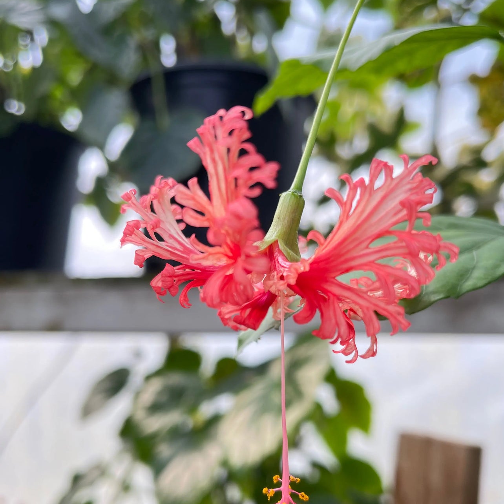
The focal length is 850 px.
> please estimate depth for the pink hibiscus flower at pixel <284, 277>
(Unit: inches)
7.6 in
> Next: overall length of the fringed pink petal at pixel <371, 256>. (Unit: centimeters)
4.5 cm
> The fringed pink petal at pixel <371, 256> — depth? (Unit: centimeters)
18.2 cm
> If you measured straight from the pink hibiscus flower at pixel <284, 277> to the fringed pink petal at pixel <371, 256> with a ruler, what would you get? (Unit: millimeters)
22 mm
